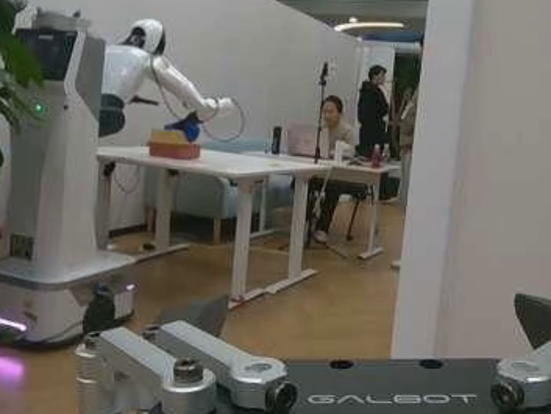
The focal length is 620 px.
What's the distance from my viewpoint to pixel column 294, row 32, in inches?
250.3 in
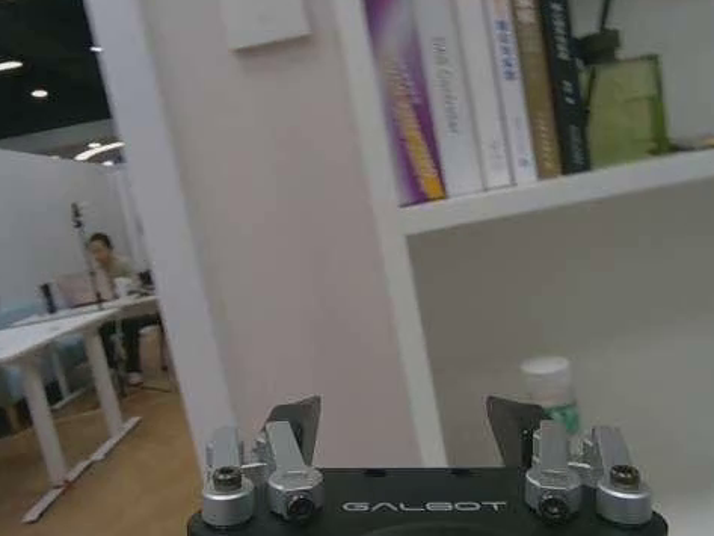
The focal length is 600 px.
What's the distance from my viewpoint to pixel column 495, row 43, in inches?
17.5 in
